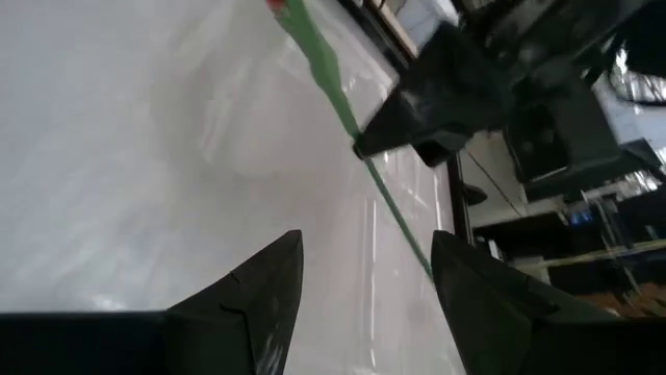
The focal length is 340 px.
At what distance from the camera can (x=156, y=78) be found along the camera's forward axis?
22.5cm

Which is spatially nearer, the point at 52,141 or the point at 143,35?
the point at 52,141

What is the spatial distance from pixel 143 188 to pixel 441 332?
13.78 inches

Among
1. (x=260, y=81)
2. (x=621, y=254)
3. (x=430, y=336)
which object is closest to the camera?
(x=260, y=81)

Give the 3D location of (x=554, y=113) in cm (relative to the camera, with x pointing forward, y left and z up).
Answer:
(20.5, -13.3, 4.7)

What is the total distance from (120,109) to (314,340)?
7.85 inches

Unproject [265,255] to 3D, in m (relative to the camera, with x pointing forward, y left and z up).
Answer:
(0.084, 0.018, -0.016)

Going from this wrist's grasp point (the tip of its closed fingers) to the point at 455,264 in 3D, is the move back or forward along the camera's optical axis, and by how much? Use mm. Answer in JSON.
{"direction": "back", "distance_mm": 19}

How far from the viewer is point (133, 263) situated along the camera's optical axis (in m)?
0.174

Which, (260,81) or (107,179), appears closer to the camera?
(107,179)

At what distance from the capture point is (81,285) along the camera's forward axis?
0.503 ft

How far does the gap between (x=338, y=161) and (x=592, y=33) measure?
24.7 cm

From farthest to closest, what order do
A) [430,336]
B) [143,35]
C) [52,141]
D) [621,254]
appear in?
1. [621,254]
2. [430,336]
3. [143,35]
4. [52,141]

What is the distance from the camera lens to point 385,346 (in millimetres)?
304

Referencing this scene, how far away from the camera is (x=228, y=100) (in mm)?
268

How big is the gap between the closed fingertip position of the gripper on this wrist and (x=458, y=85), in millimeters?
125

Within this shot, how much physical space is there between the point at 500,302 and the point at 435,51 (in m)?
0.159

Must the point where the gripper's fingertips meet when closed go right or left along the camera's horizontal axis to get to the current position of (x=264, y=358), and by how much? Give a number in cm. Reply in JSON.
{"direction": "left", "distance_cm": 2.6}

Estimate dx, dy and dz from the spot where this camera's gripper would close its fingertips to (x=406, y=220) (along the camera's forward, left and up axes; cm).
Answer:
(31.9, -7.7, -2.0)

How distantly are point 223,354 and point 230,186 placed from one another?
199 millimetres

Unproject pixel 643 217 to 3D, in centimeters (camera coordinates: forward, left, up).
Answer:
(279.2, -256.6, -22.9)

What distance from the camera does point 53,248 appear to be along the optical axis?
0.151 meters

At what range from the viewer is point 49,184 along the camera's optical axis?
6.24 inches

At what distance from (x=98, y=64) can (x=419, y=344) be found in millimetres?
360

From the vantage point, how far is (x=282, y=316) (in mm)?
84

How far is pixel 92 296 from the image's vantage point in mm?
155

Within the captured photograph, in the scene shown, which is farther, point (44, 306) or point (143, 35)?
point (143, 35)
